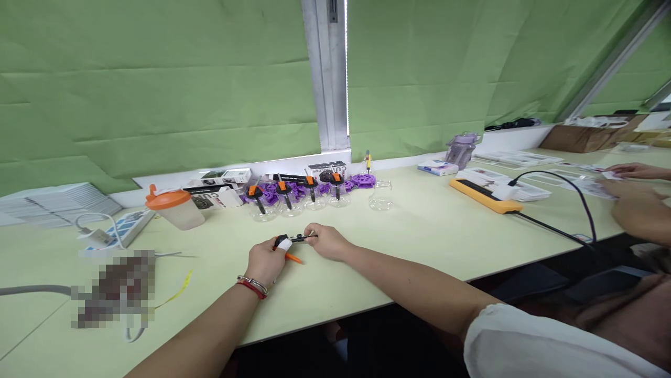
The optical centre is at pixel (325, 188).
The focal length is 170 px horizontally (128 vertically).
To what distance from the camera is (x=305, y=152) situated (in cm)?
62.6

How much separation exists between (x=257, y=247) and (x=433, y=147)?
913 mm

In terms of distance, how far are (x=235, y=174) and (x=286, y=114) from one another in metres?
0.313

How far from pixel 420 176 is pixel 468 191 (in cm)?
19.7

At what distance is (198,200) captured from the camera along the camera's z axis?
1.792ft

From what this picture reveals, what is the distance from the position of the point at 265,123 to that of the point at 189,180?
36.4cm

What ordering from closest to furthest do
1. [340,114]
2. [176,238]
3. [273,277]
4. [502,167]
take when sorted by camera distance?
[273,277]
[176,238]
[340,114]
[502,167]

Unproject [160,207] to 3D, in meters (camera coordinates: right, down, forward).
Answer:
(-0.426, 0.064, 0.432)

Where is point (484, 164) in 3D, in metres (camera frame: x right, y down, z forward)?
(0.790, -0.164, 0.831)

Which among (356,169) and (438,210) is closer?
(438,210)

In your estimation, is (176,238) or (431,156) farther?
(431,156)

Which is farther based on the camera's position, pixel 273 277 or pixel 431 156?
pixel 431 156

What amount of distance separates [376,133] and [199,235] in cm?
77.5

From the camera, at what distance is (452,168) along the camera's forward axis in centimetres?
71.1

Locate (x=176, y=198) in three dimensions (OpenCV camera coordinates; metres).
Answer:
(-0.402, 0.035, 0.449)

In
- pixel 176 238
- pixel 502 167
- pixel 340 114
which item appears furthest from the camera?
pixel 502 167

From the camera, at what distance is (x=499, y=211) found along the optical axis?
455 mm

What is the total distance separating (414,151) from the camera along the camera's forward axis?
80.4 centimetres

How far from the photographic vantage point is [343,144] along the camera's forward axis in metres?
0.758

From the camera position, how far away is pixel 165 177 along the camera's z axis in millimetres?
597

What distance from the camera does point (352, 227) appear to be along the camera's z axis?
17.57 inches

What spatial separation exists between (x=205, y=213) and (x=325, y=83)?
0.738 meters

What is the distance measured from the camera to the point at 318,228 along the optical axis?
0.359m
